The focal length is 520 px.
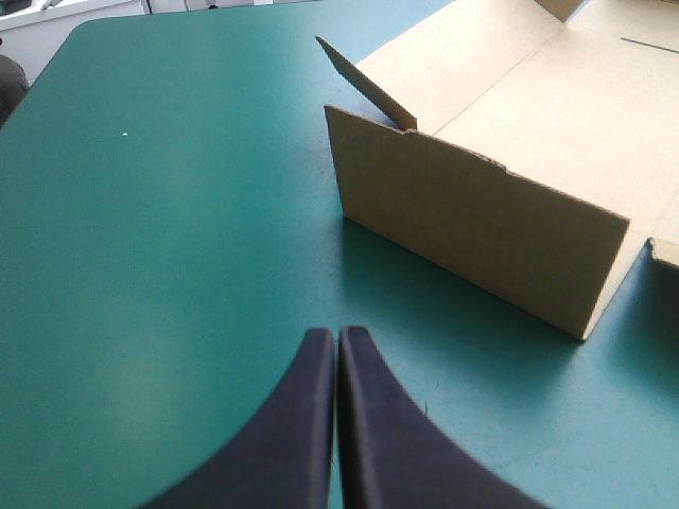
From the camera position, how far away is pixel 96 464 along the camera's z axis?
0.265 m

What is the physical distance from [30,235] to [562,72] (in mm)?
467

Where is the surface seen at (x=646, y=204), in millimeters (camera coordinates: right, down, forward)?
(214, -17, 364)

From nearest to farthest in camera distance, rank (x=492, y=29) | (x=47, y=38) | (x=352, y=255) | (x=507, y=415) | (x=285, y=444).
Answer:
(x=285, y=444)
(x=507, y=415)
(x=352, y=255)
(x=492, y=29)
(x=47, y=38)

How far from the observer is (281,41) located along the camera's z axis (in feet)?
2.032

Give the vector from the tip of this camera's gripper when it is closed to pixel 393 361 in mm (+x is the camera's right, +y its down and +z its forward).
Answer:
(31, 44, 177)

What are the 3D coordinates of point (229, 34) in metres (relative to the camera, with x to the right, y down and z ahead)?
(-0.129, -0.237, 0.643)

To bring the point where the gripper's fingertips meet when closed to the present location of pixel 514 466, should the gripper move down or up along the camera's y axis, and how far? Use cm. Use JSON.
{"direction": "down", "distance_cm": 8.2}

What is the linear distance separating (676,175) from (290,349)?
303 millimetres

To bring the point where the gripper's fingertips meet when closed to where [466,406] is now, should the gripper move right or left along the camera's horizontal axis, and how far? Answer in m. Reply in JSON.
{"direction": "right", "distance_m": 0.067}

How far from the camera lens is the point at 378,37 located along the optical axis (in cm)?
61.5

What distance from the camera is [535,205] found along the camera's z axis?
0.845 ft

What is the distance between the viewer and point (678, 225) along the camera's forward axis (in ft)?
1.157

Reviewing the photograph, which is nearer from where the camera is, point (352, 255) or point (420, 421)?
point (420, 421)

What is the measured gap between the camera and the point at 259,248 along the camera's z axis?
1.215 feet

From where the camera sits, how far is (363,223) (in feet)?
1.225

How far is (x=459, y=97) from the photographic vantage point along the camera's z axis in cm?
43.8

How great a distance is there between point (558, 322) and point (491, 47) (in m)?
0.276

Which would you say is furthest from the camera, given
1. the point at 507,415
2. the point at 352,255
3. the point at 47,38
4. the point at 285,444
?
the point at 47,38

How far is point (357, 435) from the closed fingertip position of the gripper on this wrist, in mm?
44

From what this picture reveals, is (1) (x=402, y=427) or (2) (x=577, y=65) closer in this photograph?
(1) (x=402, y=427)

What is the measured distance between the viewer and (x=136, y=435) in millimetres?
275

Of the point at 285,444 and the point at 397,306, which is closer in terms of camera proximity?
the point at 285,444

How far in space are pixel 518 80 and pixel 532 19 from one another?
0.282 ft

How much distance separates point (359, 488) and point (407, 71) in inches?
15.37

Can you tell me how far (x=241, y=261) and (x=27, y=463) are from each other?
0.163m

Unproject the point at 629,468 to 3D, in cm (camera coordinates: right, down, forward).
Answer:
(13.8, 11.3, 24.9)
